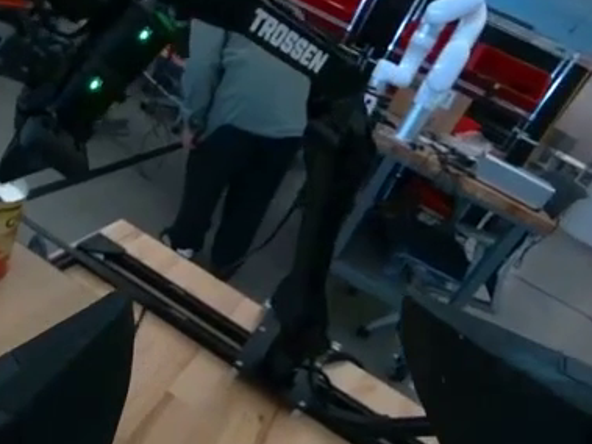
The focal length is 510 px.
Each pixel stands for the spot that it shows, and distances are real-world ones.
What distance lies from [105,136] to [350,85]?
10.989 ft

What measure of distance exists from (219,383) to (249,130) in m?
1.381

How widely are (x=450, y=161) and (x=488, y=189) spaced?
0.196 meters

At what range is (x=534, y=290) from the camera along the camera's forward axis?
4.790 meters

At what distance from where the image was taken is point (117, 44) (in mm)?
399

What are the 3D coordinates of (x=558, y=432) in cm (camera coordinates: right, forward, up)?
(3.3, 6.8, -2.7)

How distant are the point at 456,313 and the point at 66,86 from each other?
1.311 feet

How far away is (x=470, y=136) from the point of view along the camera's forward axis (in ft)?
9.036

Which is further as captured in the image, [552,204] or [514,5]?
[514,5]

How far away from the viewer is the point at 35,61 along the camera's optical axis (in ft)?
1.251

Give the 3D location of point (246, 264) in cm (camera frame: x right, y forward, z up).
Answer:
(-28.9, 283.5, -24.1)

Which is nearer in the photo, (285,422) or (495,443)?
(495,443)

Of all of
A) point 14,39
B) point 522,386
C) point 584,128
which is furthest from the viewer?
point 584,128

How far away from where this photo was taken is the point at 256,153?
207.2cm

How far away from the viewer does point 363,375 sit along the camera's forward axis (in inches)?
35.63

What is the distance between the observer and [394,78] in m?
2.192

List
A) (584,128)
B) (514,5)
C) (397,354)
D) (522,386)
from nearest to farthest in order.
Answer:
1. (522,386)
2. (397,354)
3. (514,5)
4. (584,128)

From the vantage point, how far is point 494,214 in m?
2.393

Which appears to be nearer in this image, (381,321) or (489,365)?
(489,365)

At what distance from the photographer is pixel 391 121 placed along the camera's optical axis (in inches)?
90.47

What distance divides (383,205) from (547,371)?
9.425ft

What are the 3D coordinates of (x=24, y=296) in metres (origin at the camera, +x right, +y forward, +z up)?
(-0.275, 0.478, -0.075)
